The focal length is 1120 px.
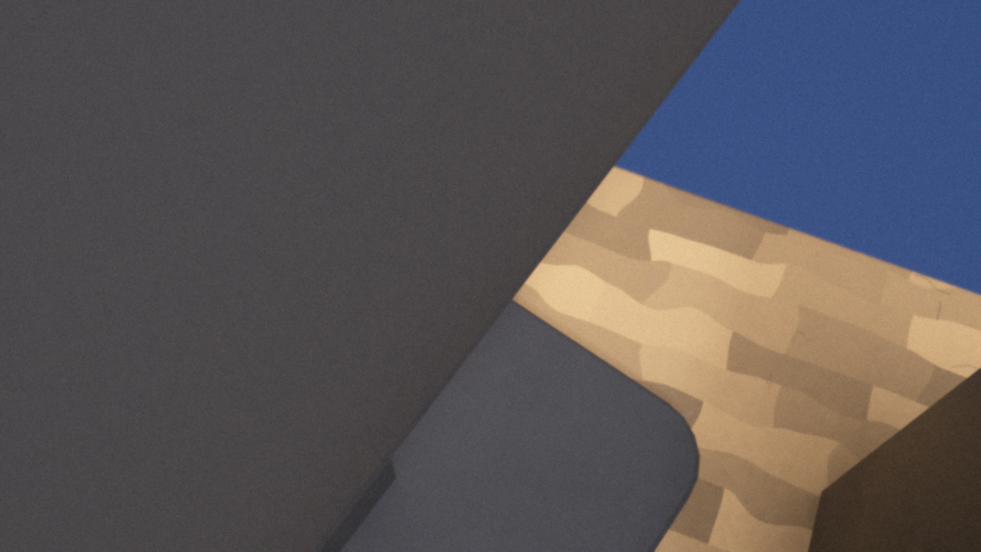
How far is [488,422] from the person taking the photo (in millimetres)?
416

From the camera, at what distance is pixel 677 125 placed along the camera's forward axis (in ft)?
3.990

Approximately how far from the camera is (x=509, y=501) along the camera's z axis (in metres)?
0.404

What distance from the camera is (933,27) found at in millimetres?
1270

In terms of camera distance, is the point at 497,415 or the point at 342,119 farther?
the point at 497,415

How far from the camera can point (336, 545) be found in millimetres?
385

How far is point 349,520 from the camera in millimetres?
381

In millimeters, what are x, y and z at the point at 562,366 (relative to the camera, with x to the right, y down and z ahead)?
(27, 34, 425)

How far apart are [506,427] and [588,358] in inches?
1.64

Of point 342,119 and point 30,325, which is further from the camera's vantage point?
point 342,119

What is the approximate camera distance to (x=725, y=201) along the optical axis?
1.180m

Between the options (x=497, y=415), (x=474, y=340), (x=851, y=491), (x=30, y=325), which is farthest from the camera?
(x=497, y=415)

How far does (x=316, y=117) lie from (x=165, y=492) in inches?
2.96

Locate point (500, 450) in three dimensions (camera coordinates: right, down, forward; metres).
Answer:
(0.004, 0.064, 0.412)

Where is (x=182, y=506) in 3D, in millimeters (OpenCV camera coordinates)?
(-57, 42, 206)

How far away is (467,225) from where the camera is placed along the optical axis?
26.3cm

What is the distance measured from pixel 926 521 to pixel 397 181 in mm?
173

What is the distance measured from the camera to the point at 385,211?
0.210m

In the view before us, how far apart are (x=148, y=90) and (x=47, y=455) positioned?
5.7 cm

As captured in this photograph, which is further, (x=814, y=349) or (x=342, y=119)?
(x=814, y=349)

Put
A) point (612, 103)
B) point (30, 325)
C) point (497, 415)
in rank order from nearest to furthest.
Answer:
point (30, 325) → point (612, 103) → point (497, 415)

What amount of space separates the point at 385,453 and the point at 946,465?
151 millimetres

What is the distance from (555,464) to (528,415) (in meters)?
0.021
